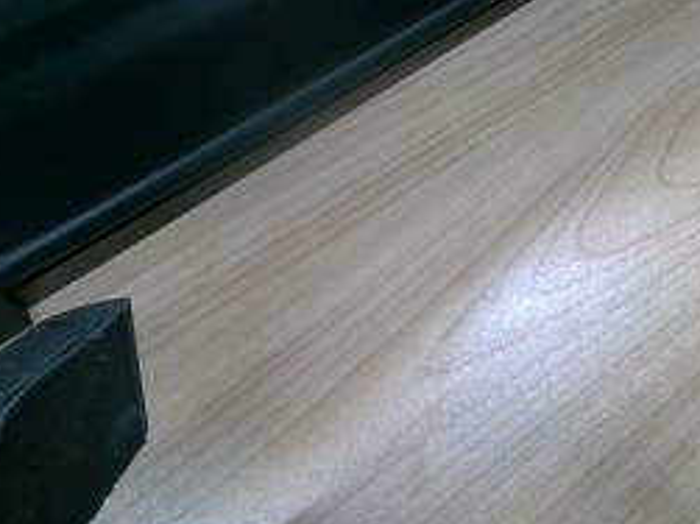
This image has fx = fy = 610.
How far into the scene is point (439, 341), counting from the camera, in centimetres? It's roughly 18.8 centimetres from the lens.
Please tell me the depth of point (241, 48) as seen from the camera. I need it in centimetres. Approximately 28.1 centimetres.
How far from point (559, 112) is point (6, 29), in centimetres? It's about 29.3 centimetres.
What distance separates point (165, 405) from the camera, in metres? Estimated at 0.190 metres.
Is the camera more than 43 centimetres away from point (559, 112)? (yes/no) No
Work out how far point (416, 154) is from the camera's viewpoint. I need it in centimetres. It's about 23.8 centimetres away.
